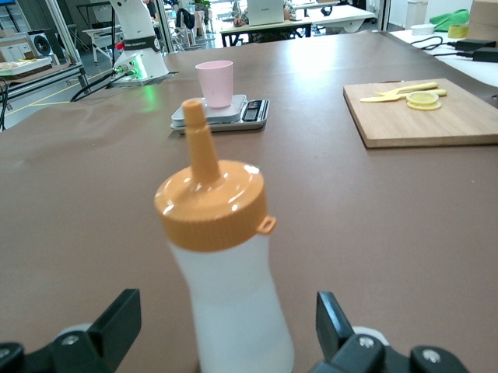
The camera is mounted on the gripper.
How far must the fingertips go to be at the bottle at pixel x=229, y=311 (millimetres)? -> 7 mm.
